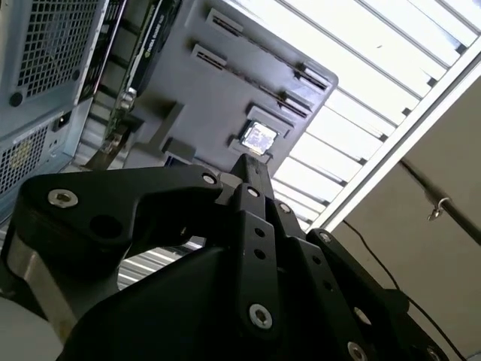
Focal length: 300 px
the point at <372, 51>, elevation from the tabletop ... 0.0 inches
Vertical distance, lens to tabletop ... 13.8 inches
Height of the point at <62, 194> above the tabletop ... 11.5 inches
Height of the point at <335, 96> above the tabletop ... 0.0 inches
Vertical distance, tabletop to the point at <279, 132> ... 0.7 inches
